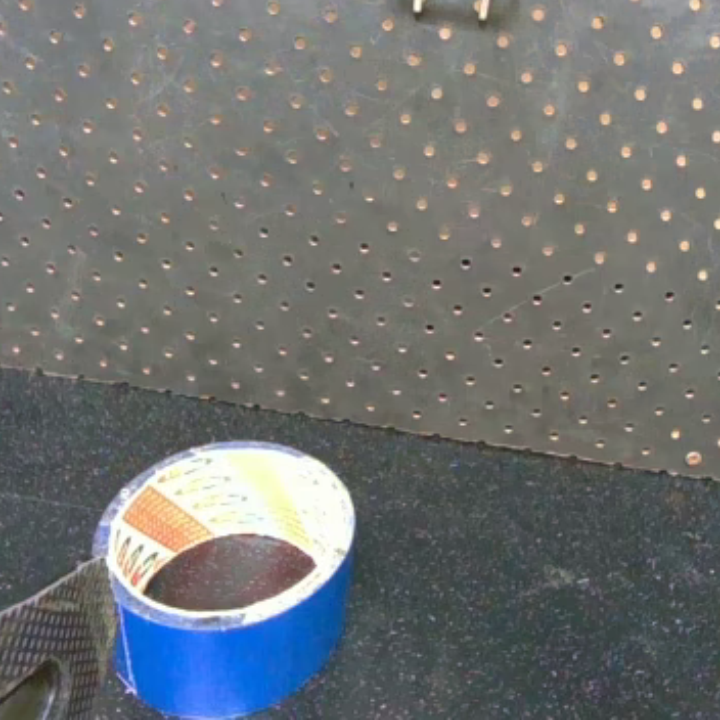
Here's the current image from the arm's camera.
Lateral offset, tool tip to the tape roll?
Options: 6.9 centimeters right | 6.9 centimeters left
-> 6.9 centimeters left
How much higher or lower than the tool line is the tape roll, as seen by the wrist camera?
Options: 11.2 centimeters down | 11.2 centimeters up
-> 11.2 centimeters down
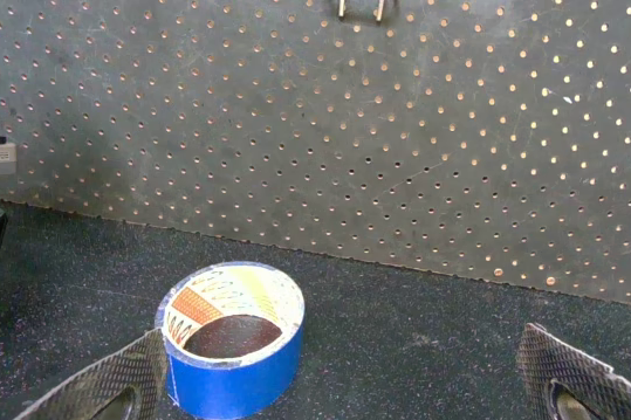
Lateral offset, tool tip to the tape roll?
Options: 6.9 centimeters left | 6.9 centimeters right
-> 6.9 centimeters left
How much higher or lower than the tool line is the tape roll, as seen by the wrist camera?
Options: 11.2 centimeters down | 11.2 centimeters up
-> 11.2 centimeters down
